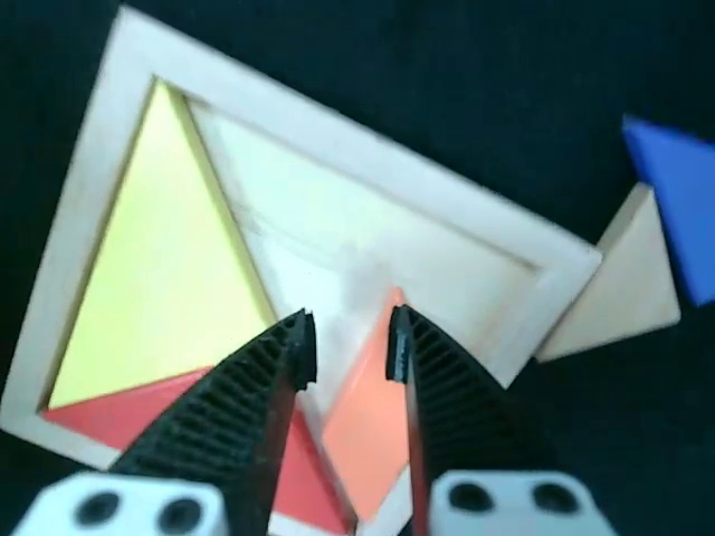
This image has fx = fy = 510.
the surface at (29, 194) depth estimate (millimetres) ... 131
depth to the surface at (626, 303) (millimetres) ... 124
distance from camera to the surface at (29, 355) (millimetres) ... 138
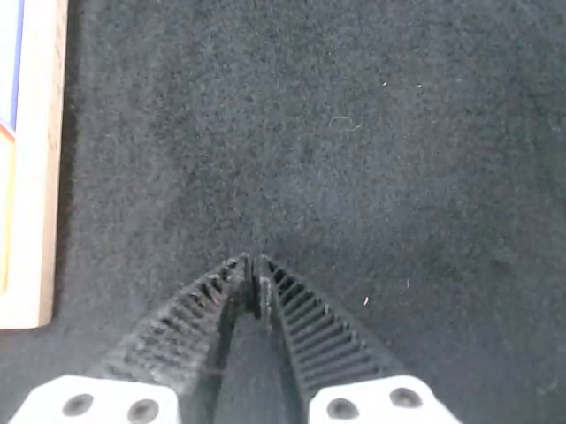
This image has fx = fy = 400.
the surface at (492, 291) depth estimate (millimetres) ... 139
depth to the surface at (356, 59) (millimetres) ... 146
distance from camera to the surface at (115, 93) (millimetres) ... 145
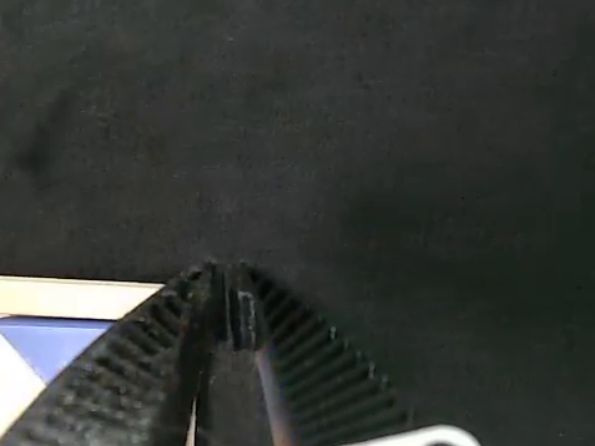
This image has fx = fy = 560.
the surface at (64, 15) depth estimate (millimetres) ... 168
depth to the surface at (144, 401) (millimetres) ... 89
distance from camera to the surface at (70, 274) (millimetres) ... 171
